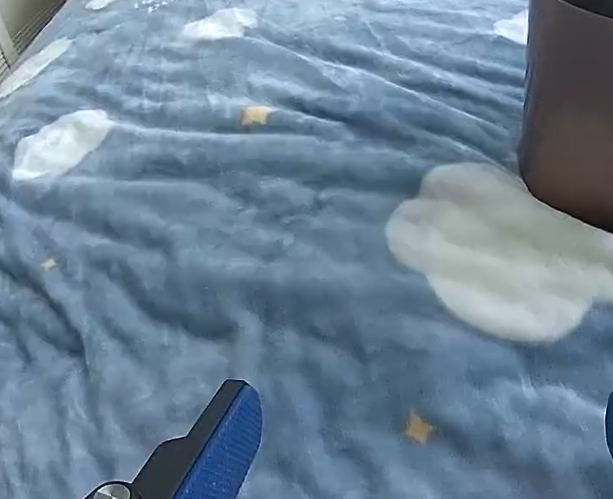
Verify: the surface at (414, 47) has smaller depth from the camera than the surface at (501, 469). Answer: nope
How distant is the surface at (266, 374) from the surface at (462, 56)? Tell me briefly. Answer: roughly 0.338 m
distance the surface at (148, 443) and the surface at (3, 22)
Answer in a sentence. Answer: It's about 1.460 m.
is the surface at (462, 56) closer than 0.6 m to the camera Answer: yep
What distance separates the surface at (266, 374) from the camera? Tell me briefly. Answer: 0.305 m.
